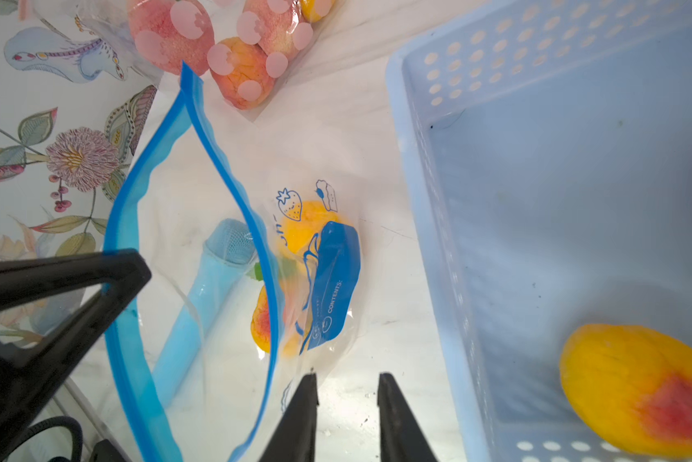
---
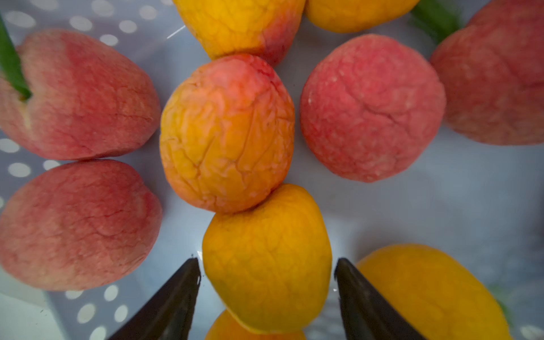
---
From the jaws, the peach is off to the left as seen in the photo.
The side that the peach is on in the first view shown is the left.
